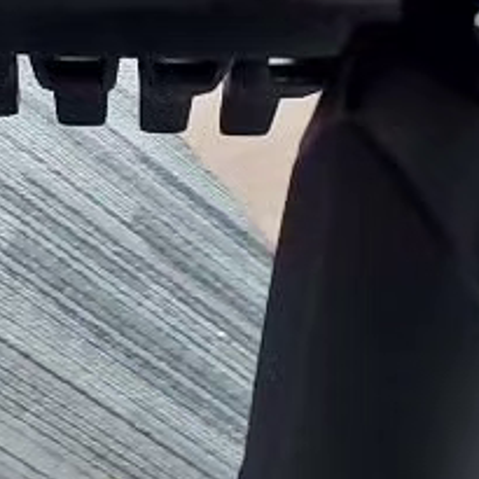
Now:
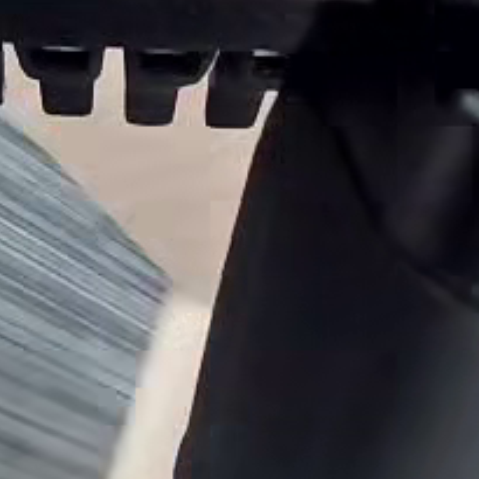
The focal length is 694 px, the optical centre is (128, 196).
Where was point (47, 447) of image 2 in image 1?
out of view
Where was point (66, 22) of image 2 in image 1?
on the gripper
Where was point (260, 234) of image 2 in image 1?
on the gripper
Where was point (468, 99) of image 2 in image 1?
on the gripper
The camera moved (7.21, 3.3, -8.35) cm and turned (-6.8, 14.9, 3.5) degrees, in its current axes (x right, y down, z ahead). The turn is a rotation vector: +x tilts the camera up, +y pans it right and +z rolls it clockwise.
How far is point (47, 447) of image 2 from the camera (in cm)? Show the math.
Same point in image 1: out of view, so can't triangulate
Depth ≈ 68.2 cm
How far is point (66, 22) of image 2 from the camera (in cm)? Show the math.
Same point in image 1: it moves with the camera, so can't triangulate
Depth ≈ 7.4 cm
